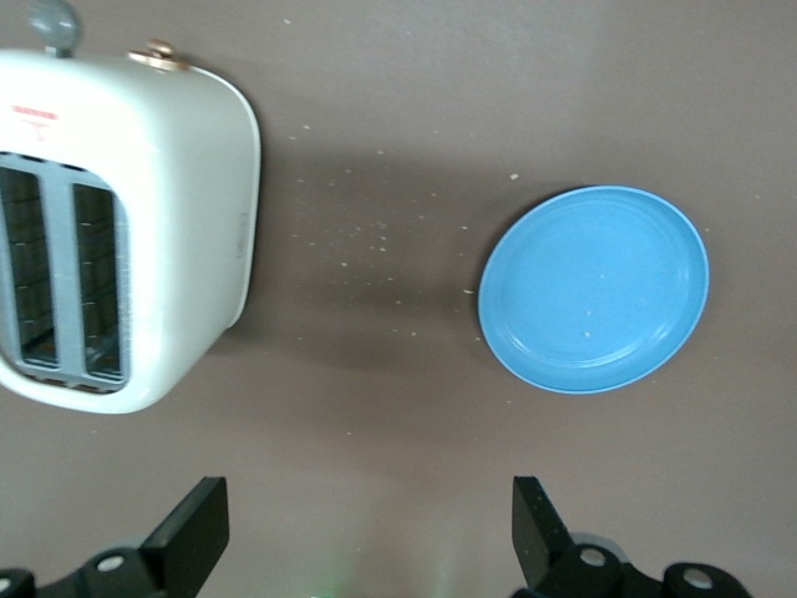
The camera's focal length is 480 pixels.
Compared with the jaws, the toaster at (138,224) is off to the left.
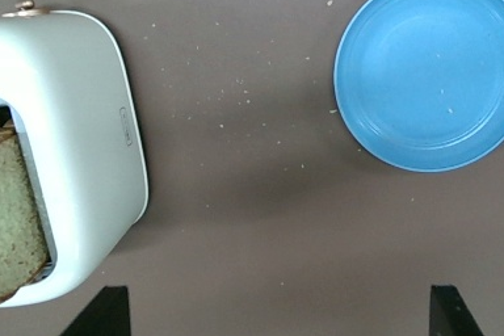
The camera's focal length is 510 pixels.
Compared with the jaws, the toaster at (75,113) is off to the left.
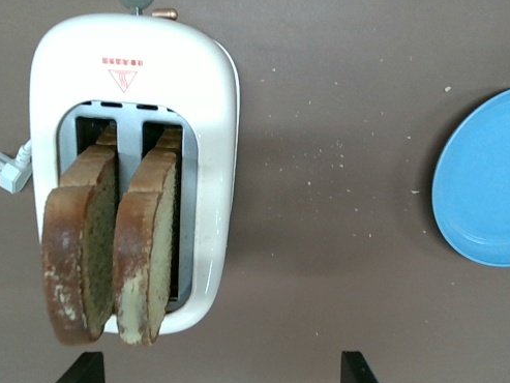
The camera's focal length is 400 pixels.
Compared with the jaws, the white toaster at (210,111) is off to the left.
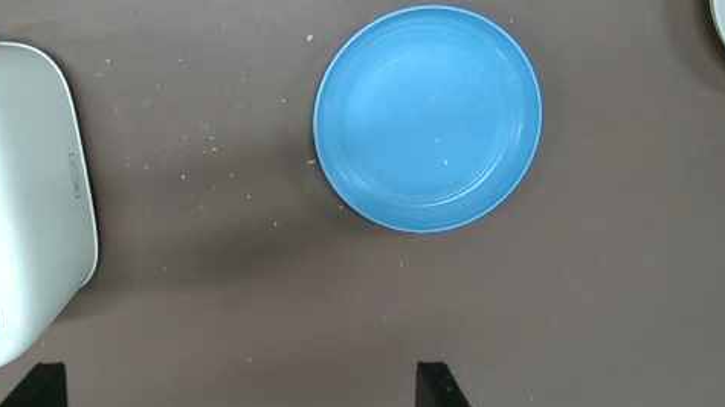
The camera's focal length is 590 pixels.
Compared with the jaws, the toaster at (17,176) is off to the left.
